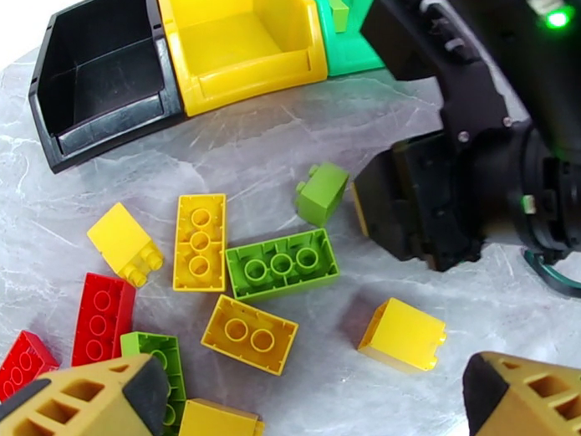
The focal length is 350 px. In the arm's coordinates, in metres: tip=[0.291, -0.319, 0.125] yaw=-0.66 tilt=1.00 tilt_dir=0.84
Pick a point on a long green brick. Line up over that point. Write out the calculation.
Long green brick: at (282, 264)
Spot straight below the gripper: (299, 382)
Gap right in the image ≈ -0.012 m
Gap up in the image ≈ 0.073 m
Image right, in the arm's axes = (cos(yaw), sin(yaw)) = (cos(-0.66), sin(-0.66)) = (0.790, -0.613)
Image up, in the arm's axes = (-sin(yaw), cos(yaw)) = (0.613, 0.790)
Move = gap right × image right + gap up × image up = -0.012 × (0.790, -0.613) + 0.073 × (0.613, 0.790) = (0.035, 0.065) m
Target = tip + move = (0.291, -0.319) + (0.035, 0.065) = (0.326, -0.254) m
Length of the move = √(0.035² + 0.065²) = 0.074 m
Lined up to begin with (within 0.02 m)? 0.074 ≥ 0.02, so no
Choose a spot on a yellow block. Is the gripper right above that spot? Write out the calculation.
Yellow block: at (405, 334)
Spot straight below the gripper: (299, 382)
Gap right in the image ≈ 0.057 m
Gap up in the image ≈ 0.026 m
Image right, in the arm's axes = (cos(yaw), sin(yaw)) = (cos(-0.66), sin(-0.66)) = (0.790, -0.613)
Image up, in the arm's axes = (-sin(yaw), cos(yaw)) = (0.613, 0.790)
Move = gap right × image right + gap up × image up = 0.057 × (0.790, -0.613) + 0.026 × (0.613, 0.790) = (0.061, -0.014) m
Target = tip + move = (0.291, -0.319) + (0.061, -0.014) = (0.352, -0.333) m
Length of the move = √(0.061² + (-0.014)²) = 0.063 m
Lined up (within 0.02 m)? 0.063 ≥ 0.02, so no
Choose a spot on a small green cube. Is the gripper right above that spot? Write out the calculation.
Small green cube: at (323, 193)
Spot straight below the gripper: (299, 382)
Gap right in the image ≈ 0.011 m
Gap up in the image ≈ 0.113 m
Image right, in the arm's axes = (cos(yaw), sin(yaw)) = (cos(-0.66), sin(-0.66)) = (0.790, -0.613)
Image up, in the arm's axes = (-sin(yaw), cos(yaw)) = (0.613, 0.790)
Move = gap right × image right + gap up × image up = 0.011 × (0.790, -0.613) + 0.113 × (0.613, 0.790) = (0.078, 0.083) m
Target = tip + move = (0.291, -0.319) + (0.078, 0.083) = (0.369, -0.236) m
Length of the move = √(0.078² + 0.083²) = 0.114 m
Lined up (within 0.02 m)? 0.114 ≥ 0.02, so no
